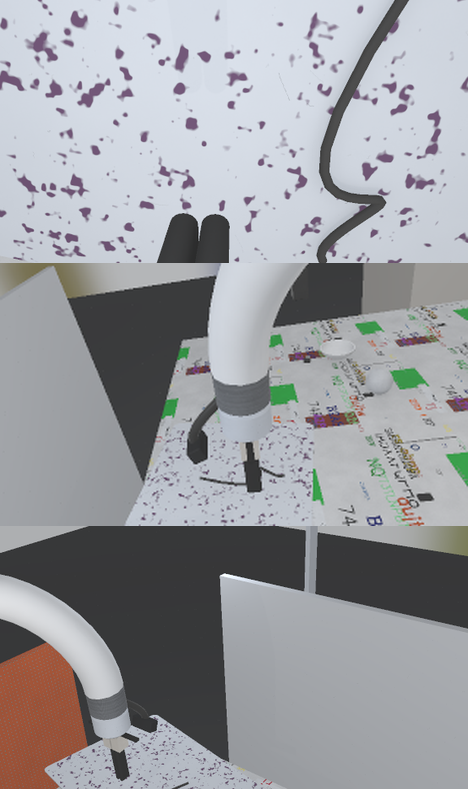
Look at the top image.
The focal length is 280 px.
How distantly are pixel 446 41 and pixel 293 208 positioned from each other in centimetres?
10.4

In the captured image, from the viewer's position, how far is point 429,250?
0.530 ft

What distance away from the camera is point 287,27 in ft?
0.405

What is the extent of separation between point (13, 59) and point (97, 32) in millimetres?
42

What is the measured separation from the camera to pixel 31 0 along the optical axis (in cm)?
11.8

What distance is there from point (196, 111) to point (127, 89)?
3.4 centimetres

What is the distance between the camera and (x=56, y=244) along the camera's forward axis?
0.518ft

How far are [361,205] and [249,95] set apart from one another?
0.279ft

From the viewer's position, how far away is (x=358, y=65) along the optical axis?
0.125 metres

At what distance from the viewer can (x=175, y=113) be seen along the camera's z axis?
0.135m

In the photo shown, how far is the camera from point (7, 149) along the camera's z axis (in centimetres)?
13.9

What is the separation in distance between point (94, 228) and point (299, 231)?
11.6 cm

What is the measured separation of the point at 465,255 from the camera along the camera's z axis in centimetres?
16.3

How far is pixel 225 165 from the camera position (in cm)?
14.4

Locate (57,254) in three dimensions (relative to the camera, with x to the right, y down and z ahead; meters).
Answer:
(-0.105, 0.073, 0.160)

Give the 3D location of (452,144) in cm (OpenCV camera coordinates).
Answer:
(10.7, 0.6, 14.2)

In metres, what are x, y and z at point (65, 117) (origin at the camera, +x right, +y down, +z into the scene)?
(-0.083, -0.007, 0.135)

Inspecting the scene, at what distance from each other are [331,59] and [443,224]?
0.371 ft
